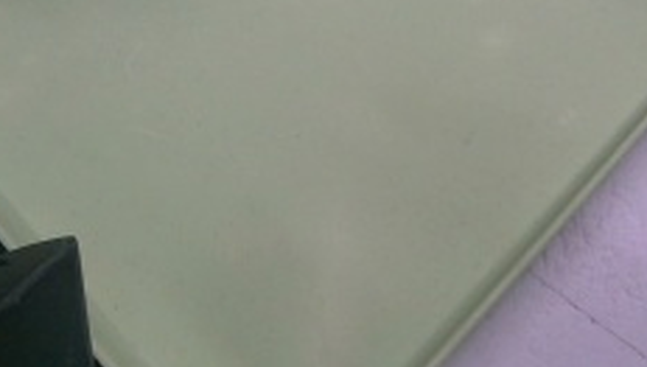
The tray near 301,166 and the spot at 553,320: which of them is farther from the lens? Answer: tray near 301,166
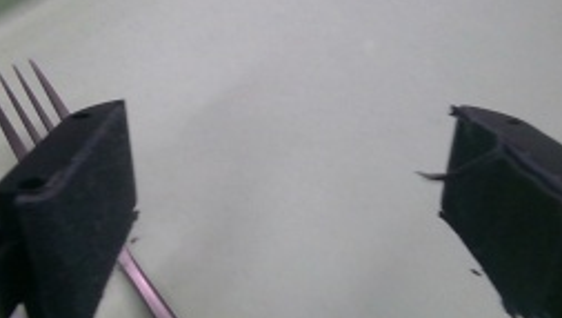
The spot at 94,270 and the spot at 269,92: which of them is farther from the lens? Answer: spot at 269,92
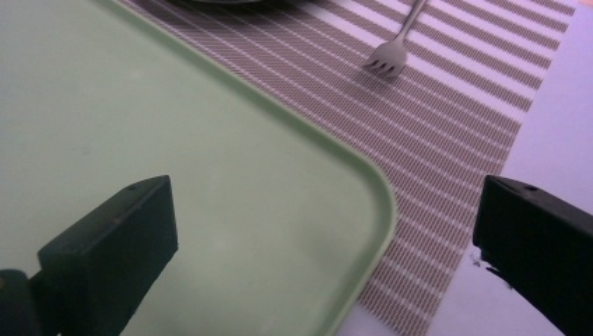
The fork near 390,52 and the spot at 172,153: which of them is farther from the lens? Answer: fork near 390,52
